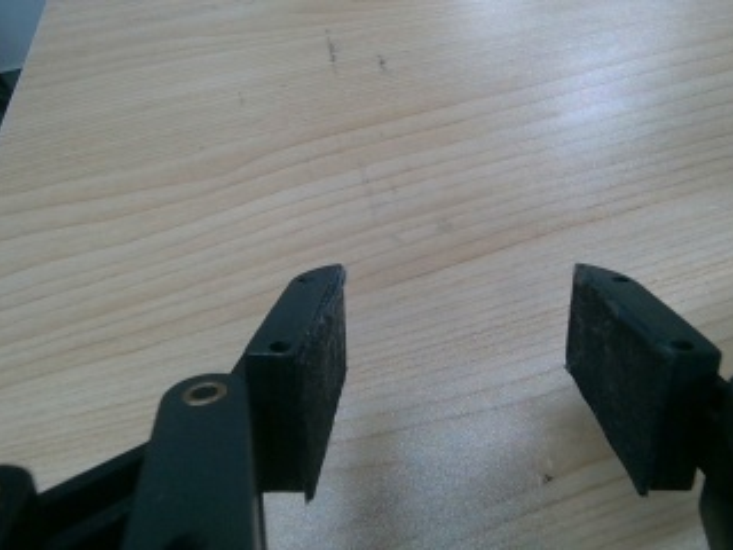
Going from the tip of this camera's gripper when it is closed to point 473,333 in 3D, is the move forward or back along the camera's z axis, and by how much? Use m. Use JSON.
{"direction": "forward", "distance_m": 0.026}

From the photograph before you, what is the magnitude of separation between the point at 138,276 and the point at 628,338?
5.93 inches

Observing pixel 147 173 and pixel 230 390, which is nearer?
pixel 230 390

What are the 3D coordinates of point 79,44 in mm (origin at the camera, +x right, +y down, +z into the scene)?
(-149, -120, 271)

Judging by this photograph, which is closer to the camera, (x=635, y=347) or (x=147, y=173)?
(x=635, y=347)

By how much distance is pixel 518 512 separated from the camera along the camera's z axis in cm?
11.1

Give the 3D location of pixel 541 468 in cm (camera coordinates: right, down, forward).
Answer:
(4.2, 4.6, 11.5)

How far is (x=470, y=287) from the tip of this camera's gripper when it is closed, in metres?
0.04

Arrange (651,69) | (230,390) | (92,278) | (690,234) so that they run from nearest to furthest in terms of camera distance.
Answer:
(230,390) < (690,234) < (92,278) < (651,69)

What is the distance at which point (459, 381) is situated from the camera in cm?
13.1

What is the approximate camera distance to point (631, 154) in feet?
0.56

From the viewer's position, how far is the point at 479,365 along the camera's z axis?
0.13 meters

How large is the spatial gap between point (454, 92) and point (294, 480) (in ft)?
0.57

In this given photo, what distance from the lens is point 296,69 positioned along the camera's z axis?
9.04 inches

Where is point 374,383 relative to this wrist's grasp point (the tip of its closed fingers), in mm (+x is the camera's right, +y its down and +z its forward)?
(-17, 22, 23)

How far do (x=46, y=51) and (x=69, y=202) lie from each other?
126 mm

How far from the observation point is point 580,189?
0.16m

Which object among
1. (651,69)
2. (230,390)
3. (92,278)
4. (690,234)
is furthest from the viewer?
(651,69)

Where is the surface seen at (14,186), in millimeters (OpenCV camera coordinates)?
(-139, -35, 208)

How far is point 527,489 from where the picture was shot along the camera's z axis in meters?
0.11

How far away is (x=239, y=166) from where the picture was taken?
0.642 ft

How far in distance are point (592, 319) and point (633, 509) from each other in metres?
0.05

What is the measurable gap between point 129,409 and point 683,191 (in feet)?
0.60

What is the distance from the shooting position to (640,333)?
73 mm

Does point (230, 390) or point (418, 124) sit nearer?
point (230, 390)

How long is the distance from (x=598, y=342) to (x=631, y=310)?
11mm

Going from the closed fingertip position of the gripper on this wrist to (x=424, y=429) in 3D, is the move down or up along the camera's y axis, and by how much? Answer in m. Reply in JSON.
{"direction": "down", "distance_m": 0.032}
